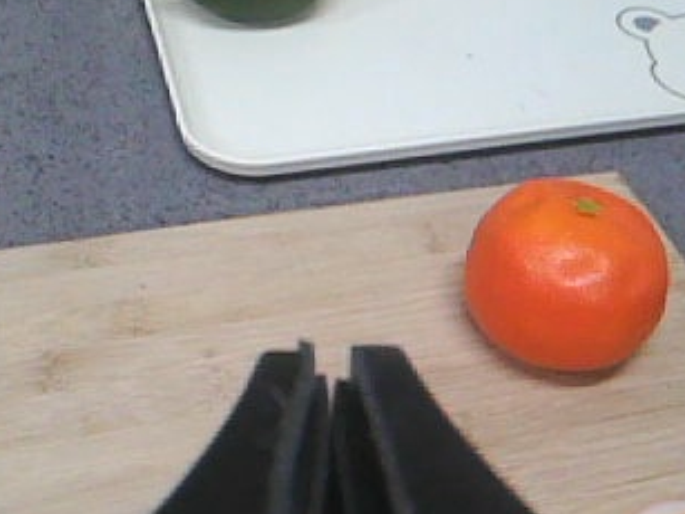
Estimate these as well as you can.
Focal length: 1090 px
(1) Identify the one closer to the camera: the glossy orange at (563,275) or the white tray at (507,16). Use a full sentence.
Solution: Between the white tray at (507,16) and the glossy orange at (563,275), the nearer to the camera turns out to be the glossy orange.
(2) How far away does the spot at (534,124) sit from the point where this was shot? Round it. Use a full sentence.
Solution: In this image, the depth of the spot at (534,124) is roughly 52cm.
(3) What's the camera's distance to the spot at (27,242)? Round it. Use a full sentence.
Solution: The distance between the camera and the spot at (27,242) comes out to 44cm.
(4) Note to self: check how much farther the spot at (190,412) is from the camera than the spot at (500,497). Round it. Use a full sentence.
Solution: The offset in depth of the spot at (190,412) relative to the spot at (500,497) is 28cm.
